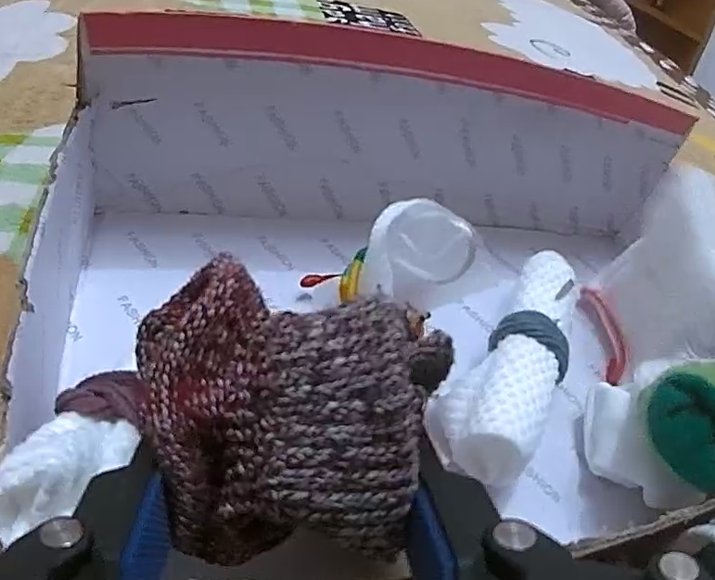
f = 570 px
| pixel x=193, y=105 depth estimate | 194 mm |
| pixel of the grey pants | Not visible |
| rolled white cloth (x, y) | x=518, y=371 |
